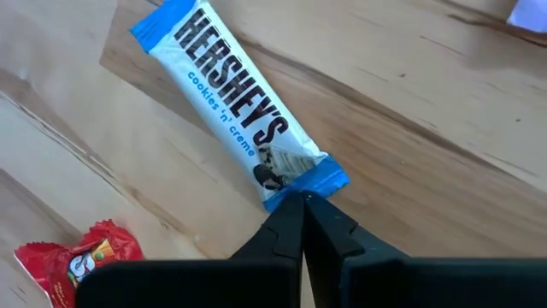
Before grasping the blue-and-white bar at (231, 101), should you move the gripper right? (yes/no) no
